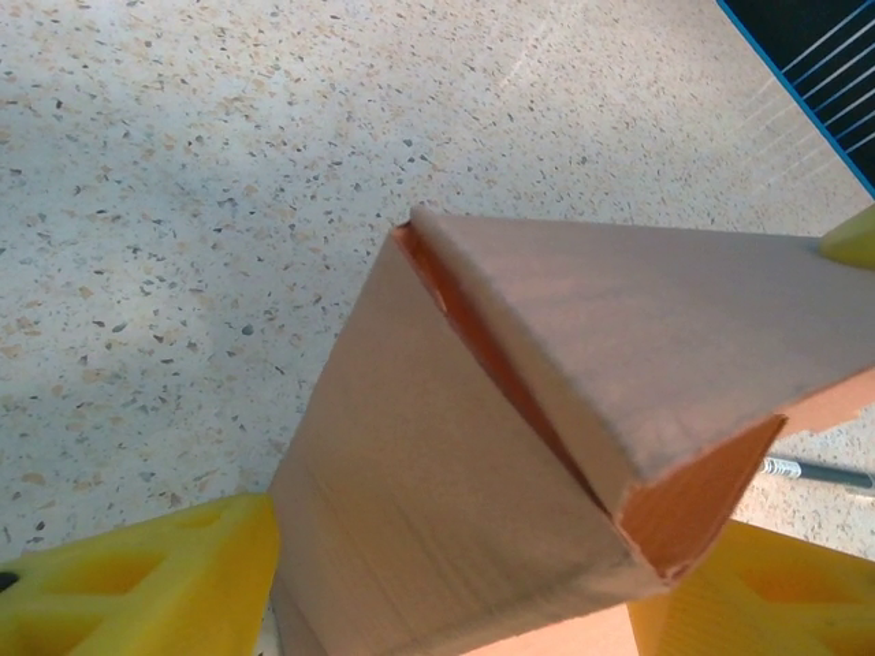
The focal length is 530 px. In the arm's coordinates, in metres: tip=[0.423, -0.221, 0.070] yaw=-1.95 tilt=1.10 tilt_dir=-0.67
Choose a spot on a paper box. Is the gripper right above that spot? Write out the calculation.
Paper box: at (451, 453)
Going straight down, the gripper lands at: (338, 561)
Gap right in the image ≈ -0.018 m, after correcting for the viewing angle (in raw pixels, the point is right of the landing spot)
Gap up in the image ≈ -0.001 m
Image right, in the arm's axes = (cos(yaw), sin(yaw)) = (cos(-1.95), sin(-1.95)) = (-0.370, -0.929)
Image up, in the arm's axes = (-sin(yaw), cos(yaw)) = (0.929, -0.370)
Move = gap right * image right + gap up * image up = -0.018 * (-0.370, -0.929) + (-0.001) * (0.929, -0.370) = (0.006, 0.017) m
New position = tip + move = (0.423, -0.221) + (0.006, 0.017) = (0.429, -0.204) m
Distance to move = sqrt(0.006^2 + 0.017^2) = 0.018 m
Lined up (within 0.02 m)? 0.018 < 0.02, so yes
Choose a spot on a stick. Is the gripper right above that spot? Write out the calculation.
Stick: at (820, 473)
Going straight down, the gripper lands at: (338, 561)
Gap right in the image ≈ 0.237 m
Gap up in the image ≈ 0.056 m
Image right, in the arm's axes = (cos(yaw), sin(yaw)) = (cos(-1.95), sin(-1.95)) = (-0.370, -0.929)
Image up, in the arm's axes = (-sin(yaw), cos(yaw)) = (0.929, -0.370)
Move = gap right * image right + gap up * image up = 0.237 * (-0.370, -0.929) + 0.056 * (0.929, -0.370) = (-0.036, -0.241) m
New position = tip + move = (0.423, -0.221) + (-0.036, -0.241) = (0.387, -0.462) m
Distance to move = sqrt((-0.036)^2 + (-0.241)^2) = 0.244 m
Lined up (within 0.02 m)? 0.244 >= 0.02, so no
